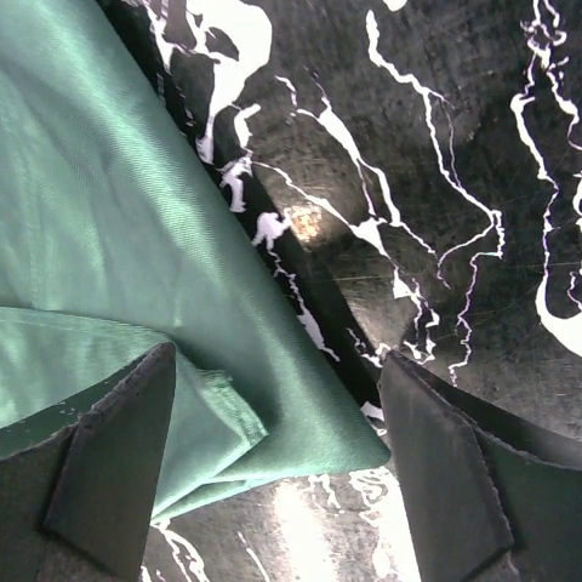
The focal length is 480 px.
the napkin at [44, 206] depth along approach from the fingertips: 0.080 m.
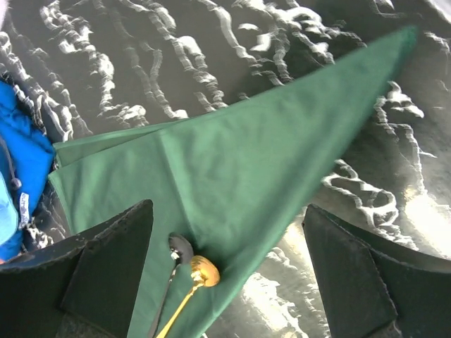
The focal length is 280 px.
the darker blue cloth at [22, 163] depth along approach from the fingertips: 0.203 m.
